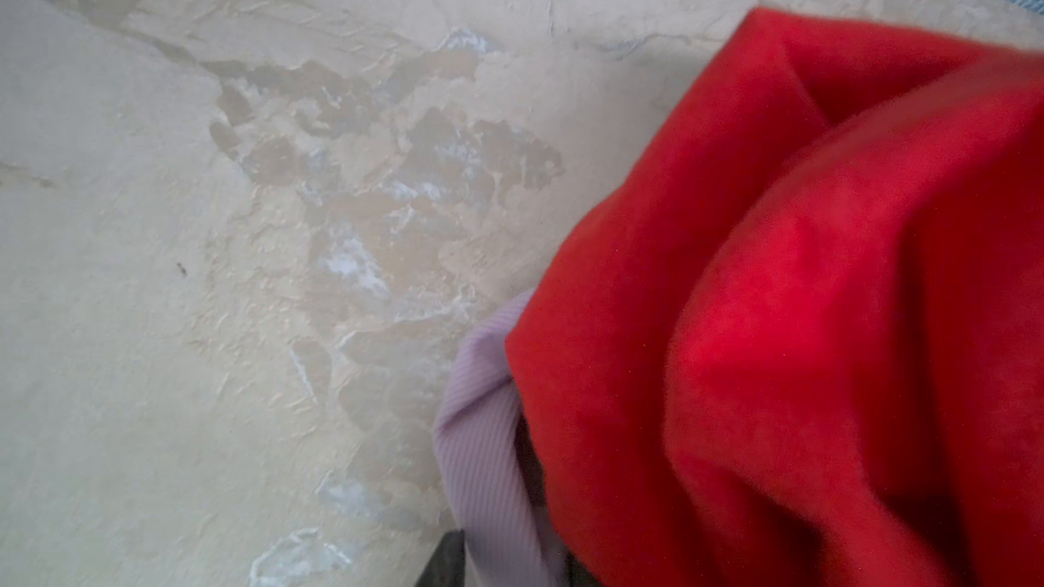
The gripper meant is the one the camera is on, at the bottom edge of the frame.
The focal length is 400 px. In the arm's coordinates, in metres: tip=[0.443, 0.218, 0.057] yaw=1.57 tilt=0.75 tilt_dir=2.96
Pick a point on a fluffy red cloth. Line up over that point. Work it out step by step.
Fluffy red cloth: pixel (820, 351)
Spot straight below the gripper: (508, 553)
Error right in the picture ≈ 0.033 m
Error up in the picture ≈ 0.035 m
Picture right, in the arm's axes = (cos(yaw), sin(yaw)) = (cos(1.57), sin(1.57)) = (0.001, 1.000)
Picture up, in the arm's axes = (-sin(yaw), cos(yaw)) = (-1.000, 0.001)
Move = error right × picture right + error up × picture up = 0.033 × (0.001, 1.000) + 0.035 × (-1.000, 0.001) = (-0.035, 0.033) m
Target = tip + move = (0.443, 0.218) + (-0.035, 0.033) = (0.408, 0.251) m
Distance to move = √((-0.035)² + 0.033²) = 0.048 m
Lined up to begin with (within 0.02 m)? 0.048 ≥ 0.02, so no
